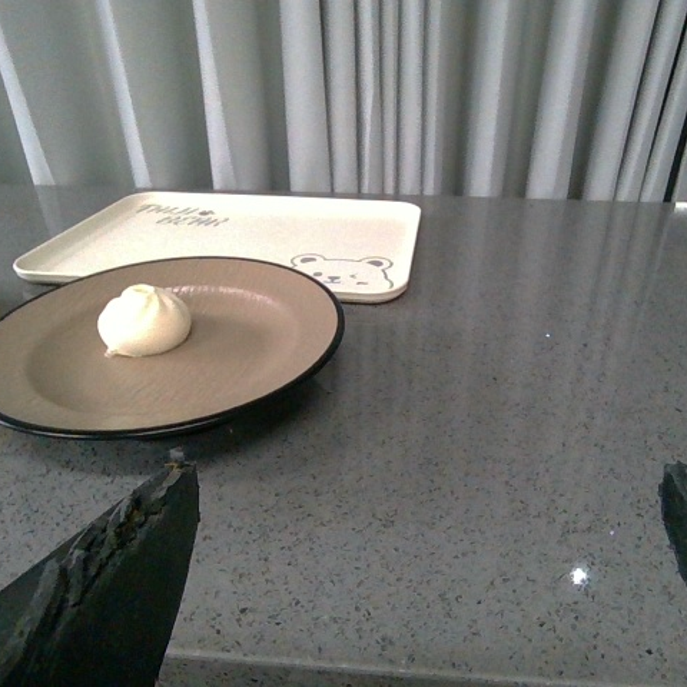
claw tip to the plate seen at (37, 375) distance - 31 cm
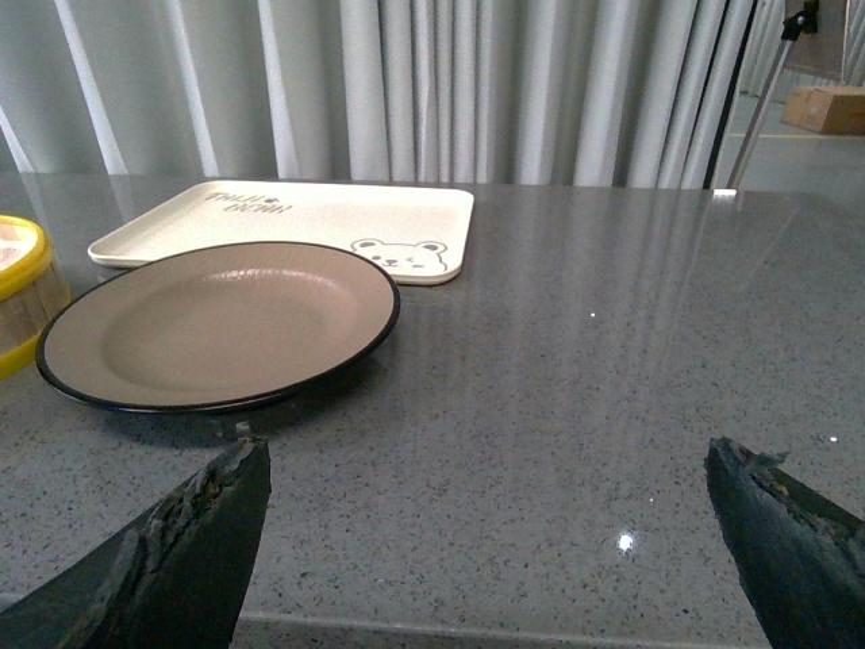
claw tip to the plate seen at (223, 327) distance - 33 cm
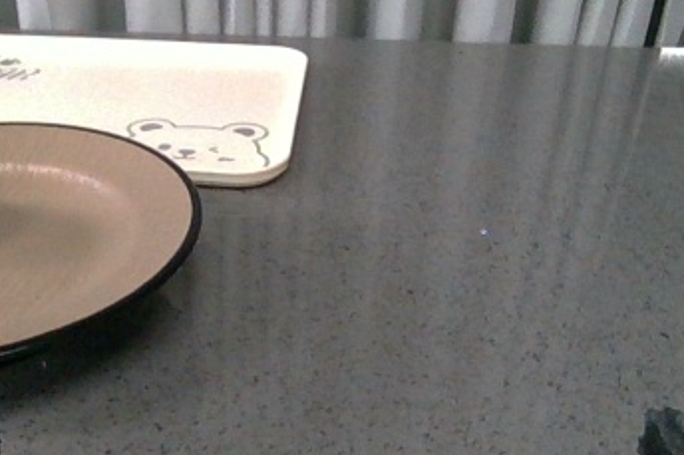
claw tip to the plate seen at (94, 217) distance - 32 cm
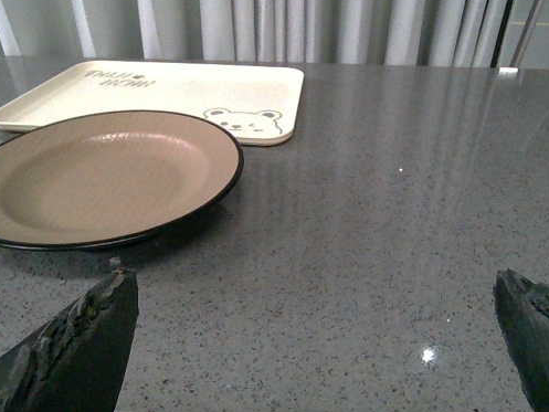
claw tip to the plate seen at (99, 180) distance - 33 cm
